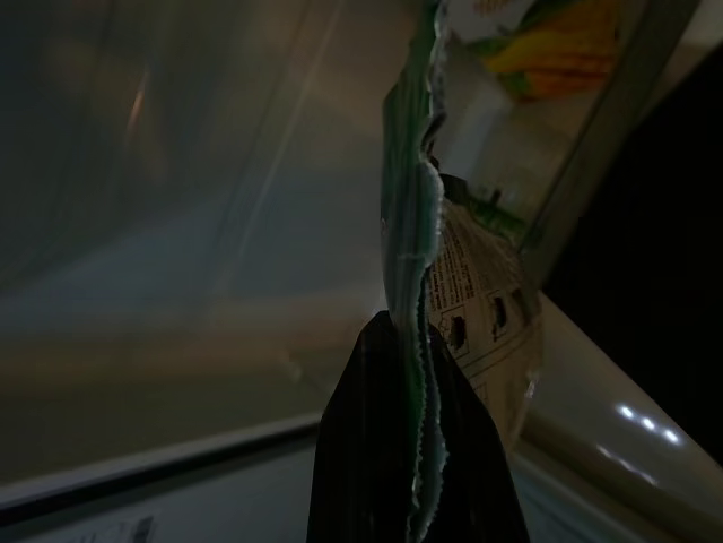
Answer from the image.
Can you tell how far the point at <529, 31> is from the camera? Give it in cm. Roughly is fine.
Roughly 26 centimetres from the viewpoint.
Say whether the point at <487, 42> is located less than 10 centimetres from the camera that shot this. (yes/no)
no
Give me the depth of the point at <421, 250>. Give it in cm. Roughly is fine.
Looks like 7 centimetres.
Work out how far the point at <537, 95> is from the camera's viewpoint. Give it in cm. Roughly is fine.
It's 32 centimetres away.
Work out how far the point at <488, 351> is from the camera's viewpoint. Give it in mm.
Looks like 151 millimetres.
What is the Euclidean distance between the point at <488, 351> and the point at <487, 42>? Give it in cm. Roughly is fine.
Looks like 21 centimetres.
